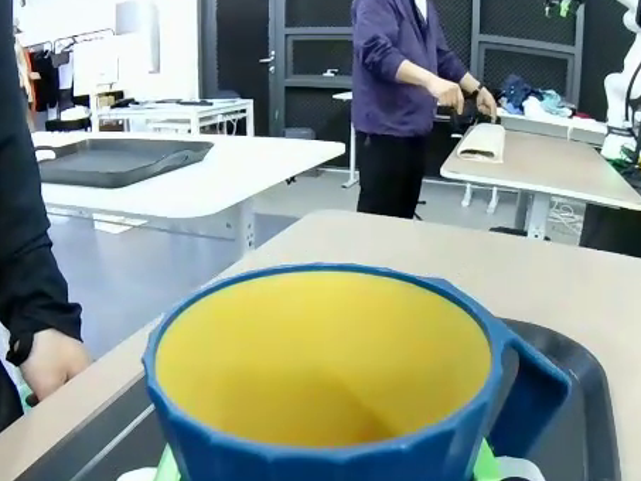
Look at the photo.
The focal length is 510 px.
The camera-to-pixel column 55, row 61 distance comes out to 494 cm.
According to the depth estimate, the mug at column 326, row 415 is 14 cm from the camera.
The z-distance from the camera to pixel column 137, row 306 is 218 cm.
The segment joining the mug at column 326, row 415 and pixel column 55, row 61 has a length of 598 cm.
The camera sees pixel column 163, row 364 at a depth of 10 cm.
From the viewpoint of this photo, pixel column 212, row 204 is 71 cm away.
